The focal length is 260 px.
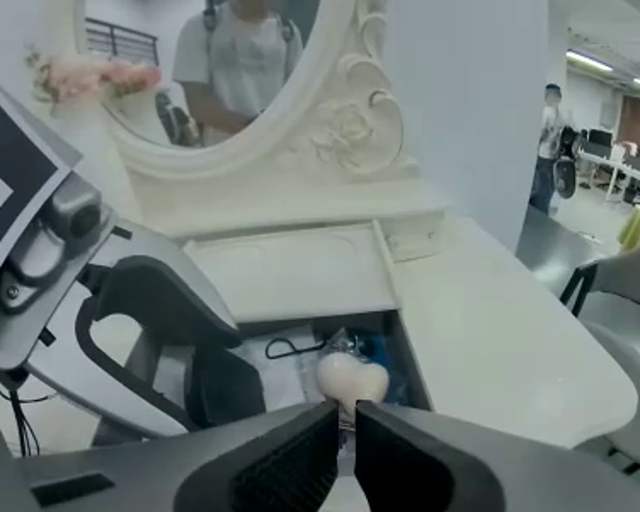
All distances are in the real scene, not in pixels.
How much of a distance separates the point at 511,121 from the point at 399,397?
531 millimetres

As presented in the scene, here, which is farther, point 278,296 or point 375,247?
point 375,247

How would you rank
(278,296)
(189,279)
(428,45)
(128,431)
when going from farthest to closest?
1. (428,45)
2. (278,296)
3. (189,279)
4. (128,431)

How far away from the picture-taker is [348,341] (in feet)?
0.646

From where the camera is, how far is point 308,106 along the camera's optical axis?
374 millimetres

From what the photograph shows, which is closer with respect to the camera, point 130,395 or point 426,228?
point 130,395

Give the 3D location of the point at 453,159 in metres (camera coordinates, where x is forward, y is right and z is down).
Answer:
(0.427, 0.243, -0.184)

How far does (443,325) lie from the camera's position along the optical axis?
251 mm

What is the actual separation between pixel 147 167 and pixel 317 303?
417 mm

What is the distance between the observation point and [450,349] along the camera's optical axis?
0.727ft

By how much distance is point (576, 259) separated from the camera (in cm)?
165.1

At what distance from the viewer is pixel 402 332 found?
0.181 m

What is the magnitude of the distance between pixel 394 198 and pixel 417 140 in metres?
0.134

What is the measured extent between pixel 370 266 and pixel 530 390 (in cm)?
18.6

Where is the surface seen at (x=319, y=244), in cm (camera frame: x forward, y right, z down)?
(29.6, -0.1, -1.4)

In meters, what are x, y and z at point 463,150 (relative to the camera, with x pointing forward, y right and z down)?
(0.421, 0.262, -0.201)

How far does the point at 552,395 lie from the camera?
151 millimetres

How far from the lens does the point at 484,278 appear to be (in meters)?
0.310

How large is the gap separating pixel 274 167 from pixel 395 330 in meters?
0.341

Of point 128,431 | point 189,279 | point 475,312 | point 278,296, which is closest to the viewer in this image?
point 128,431

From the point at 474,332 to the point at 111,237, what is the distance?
31.5cm

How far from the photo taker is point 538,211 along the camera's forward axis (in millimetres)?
2404

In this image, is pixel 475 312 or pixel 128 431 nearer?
pixel 128 431
